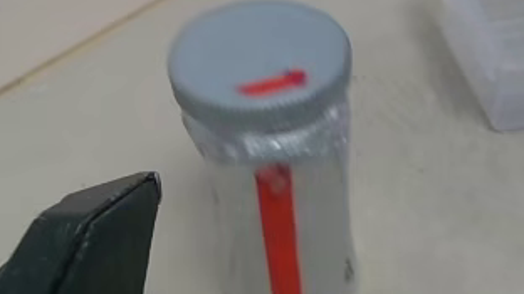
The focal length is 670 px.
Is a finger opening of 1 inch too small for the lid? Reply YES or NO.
YES.
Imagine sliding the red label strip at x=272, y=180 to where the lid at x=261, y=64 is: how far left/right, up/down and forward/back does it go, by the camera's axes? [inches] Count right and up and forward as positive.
(-0.1, 1.2, -0.3)
